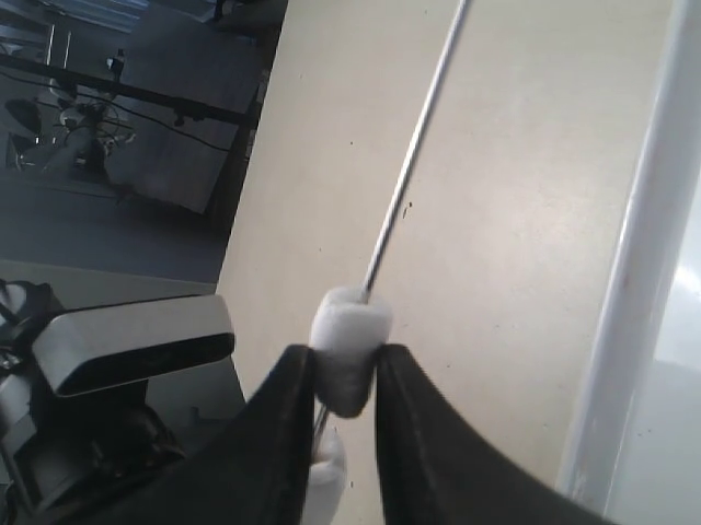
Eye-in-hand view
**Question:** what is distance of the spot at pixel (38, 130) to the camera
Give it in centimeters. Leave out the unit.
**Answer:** 311.0

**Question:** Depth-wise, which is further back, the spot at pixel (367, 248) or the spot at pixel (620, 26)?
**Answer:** spot at pixel (367, 248)

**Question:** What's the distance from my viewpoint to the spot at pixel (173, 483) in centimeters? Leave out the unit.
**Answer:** 6.6

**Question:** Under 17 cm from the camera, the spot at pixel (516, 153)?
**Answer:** No.

